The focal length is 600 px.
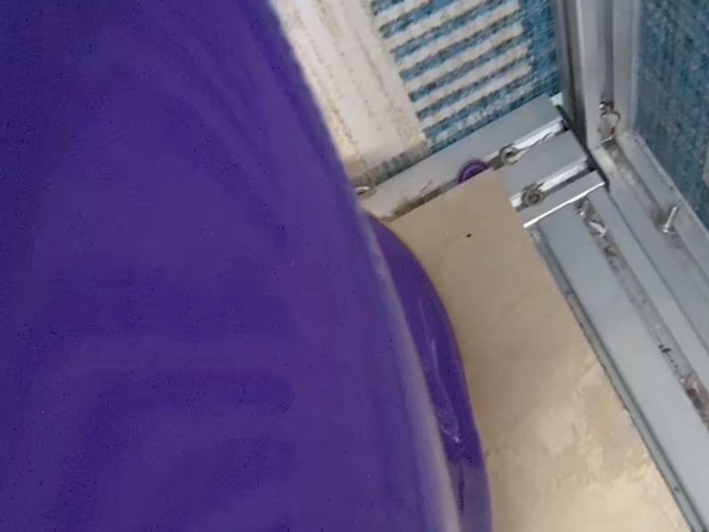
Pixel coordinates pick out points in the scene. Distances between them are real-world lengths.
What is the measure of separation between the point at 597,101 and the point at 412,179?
11.1 cm

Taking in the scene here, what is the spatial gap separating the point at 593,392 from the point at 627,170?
130mm

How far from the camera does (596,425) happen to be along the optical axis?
0.243 meters

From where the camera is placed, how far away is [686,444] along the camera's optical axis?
24.0 cm

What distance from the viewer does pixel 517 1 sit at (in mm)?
299

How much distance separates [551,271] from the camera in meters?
0.296

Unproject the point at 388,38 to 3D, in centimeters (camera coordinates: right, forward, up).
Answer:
(1.9, 29.9, 10.1)

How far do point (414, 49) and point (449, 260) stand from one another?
0.324 ft

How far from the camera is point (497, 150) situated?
0.343 metres

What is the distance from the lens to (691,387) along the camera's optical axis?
0.251m

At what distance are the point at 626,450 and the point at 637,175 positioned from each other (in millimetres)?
151

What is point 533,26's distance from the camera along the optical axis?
0.313 m

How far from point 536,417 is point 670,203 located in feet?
0.485

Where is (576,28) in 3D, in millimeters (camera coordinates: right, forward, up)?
(108, 284, 107)

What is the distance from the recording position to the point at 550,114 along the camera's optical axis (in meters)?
0.338

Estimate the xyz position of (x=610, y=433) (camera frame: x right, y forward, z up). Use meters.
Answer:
(0.110, 0.239, -0.067)

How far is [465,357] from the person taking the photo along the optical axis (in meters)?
0.281

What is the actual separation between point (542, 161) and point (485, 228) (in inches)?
2.24
